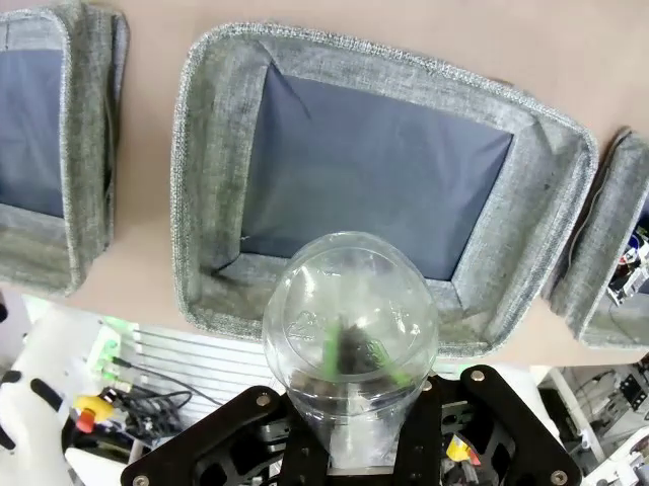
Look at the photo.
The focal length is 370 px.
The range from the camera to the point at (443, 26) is 23.7 cm.
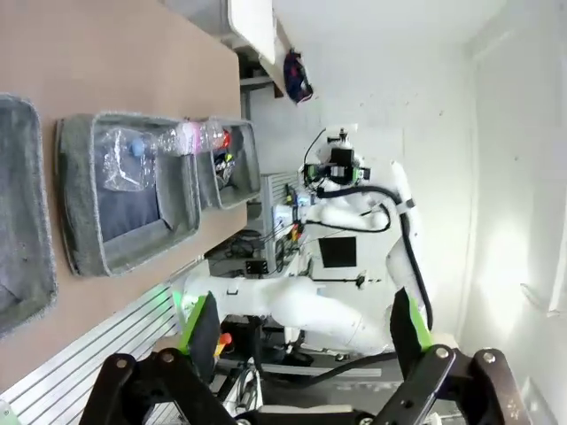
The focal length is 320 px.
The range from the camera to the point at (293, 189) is 242.4 cm.
